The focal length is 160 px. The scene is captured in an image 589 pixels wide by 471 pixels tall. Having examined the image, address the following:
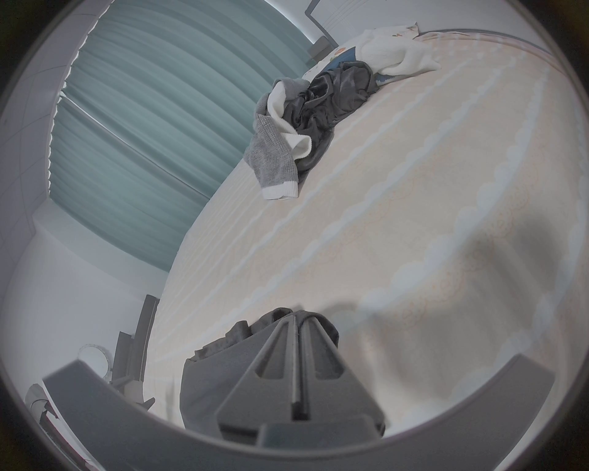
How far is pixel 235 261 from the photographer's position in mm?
272

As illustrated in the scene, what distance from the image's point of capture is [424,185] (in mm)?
103

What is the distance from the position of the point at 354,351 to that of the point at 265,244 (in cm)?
17.2

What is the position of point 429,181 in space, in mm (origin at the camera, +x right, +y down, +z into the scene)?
(109, -43, 101)

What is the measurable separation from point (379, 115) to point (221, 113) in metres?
1.41

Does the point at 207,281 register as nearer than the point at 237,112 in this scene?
Yes

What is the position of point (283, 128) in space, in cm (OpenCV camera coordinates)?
(-1.7, -16.5, 21.7)

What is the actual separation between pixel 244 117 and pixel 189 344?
1.51 meters

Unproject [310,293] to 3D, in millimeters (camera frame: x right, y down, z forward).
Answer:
(14, 51, 134)

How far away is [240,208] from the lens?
40.4cm

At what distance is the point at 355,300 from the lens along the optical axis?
0.343 ft

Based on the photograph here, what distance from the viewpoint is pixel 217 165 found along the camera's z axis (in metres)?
1.34

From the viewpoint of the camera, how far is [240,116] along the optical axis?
110.9 centimetres

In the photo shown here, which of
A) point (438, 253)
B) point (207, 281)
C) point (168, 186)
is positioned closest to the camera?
point (438, 253)

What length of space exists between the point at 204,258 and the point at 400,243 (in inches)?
18.69

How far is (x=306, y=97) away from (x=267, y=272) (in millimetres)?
308

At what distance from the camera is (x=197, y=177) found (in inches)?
53.93

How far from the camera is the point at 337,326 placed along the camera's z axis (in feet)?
0.34

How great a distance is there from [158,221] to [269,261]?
2091mm

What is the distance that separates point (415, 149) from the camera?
0.398 feet

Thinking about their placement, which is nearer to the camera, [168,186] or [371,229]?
[371,229]

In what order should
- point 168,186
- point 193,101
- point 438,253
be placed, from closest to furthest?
point 438,253, point 193,101, point 168,186

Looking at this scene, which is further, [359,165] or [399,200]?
[359,165]
